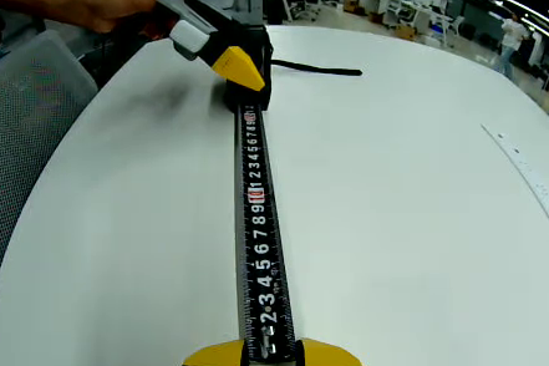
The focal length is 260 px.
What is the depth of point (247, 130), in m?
0.22
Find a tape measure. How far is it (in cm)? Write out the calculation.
Position in the image: (260, 258)
Edge pixels: (236, 237), (279, 230)
Size in the image = √((279 - 236)² + (237 - 230)²) = 44 px
Real size ≈ 2.5 cm
Depth = focal length · real size / size in the image = 260 · 2.5 / 44 = 14.8 cm
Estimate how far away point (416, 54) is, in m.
0.47
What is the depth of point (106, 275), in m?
0.15
